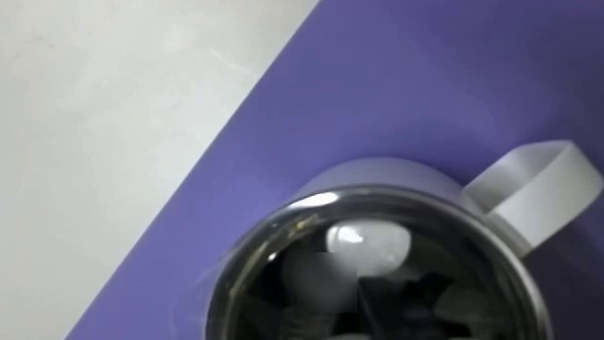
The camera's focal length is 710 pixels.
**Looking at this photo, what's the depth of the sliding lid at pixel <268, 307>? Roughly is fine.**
0.18 metres

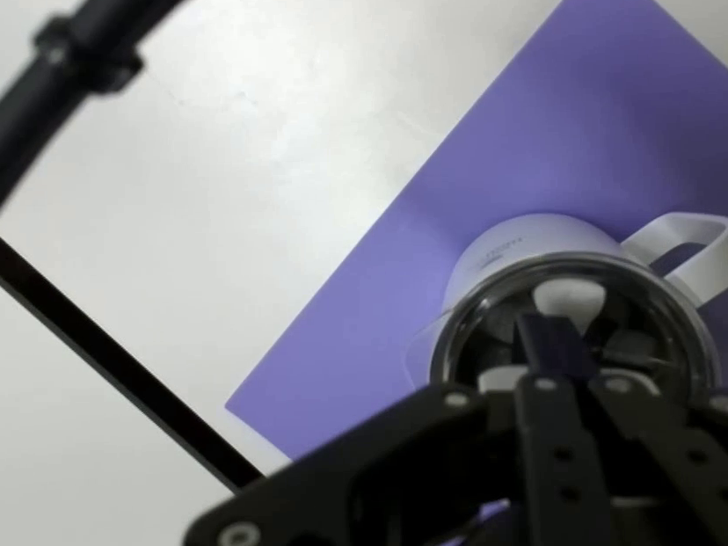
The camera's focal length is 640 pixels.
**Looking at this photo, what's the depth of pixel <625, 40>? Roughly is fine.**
0.25 metres

